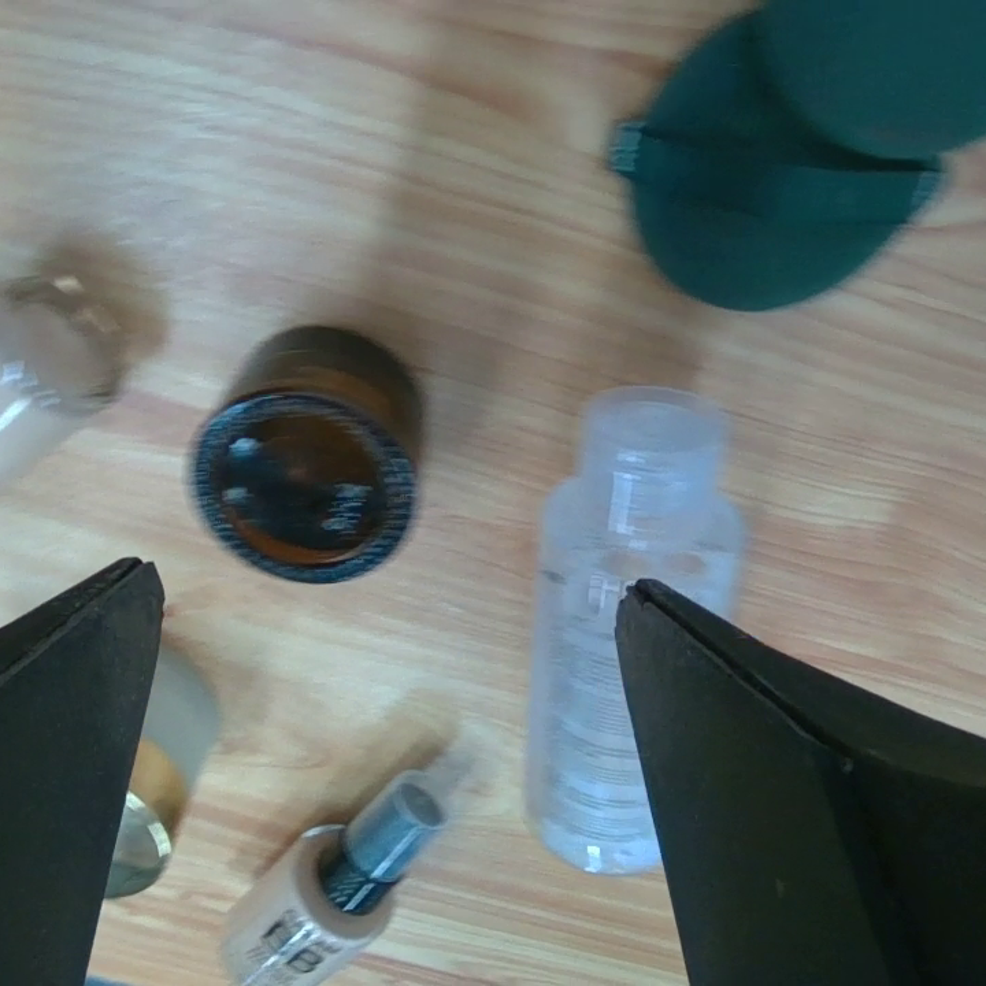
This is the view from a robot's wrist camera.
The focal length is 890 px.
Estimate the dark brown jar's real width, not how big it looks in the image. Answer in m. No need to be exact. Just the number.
0.04
